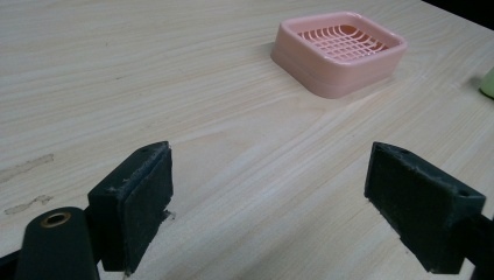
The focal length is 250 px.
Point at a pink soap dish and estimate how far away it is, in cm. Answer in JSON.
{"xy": [337, 50], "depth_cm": 25.7}
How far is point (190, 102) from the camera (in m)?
0.195
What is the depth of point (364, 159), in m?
0.183
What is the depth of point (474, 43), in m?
0.370
